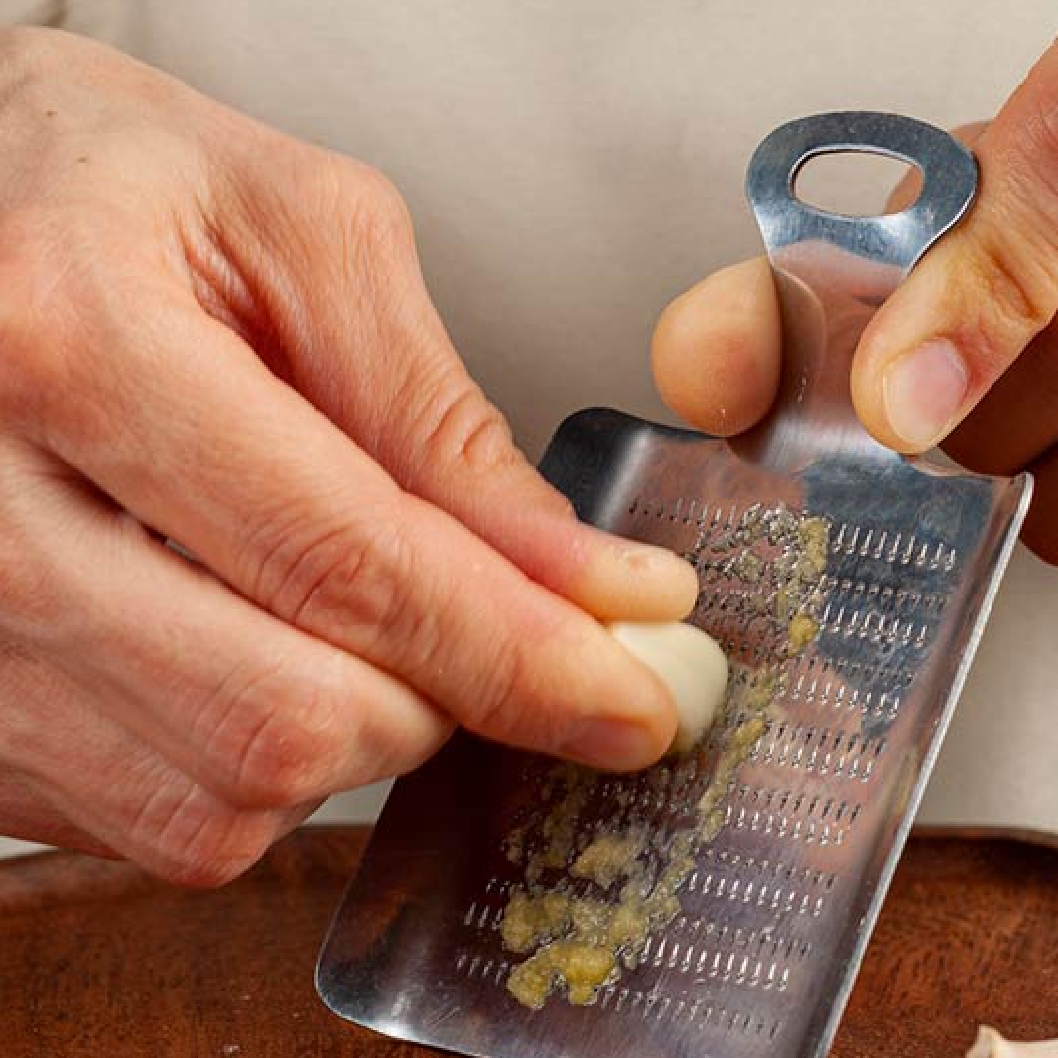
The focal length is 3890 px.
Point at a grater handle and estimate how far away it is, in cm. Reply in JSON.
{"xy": [840, 268], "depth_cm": 47.5}
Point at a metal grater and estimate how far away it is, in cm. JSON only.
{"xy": [763, 753], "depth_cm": 48.2}
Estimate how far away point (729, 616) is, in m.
0.487
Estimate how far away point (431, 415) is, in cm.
47.0
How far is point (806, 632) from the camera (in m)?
0.482
